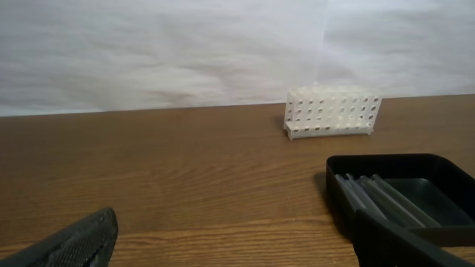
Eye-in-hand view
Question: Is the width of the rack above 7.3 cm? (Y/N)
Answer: Y

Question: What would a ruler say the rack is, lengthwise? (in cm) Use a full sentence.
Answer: At full length, the rack measures close to 18.6 cm.

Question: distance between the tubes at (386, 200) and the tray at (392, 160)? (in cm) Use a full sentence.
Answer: In the real scene, the tubes and the tray are separated by 6.5 cm, point to point.

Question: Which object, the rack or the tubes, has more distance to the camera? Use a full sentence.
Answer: Between the rack and the tubes, the more distant from the lens is the rack.

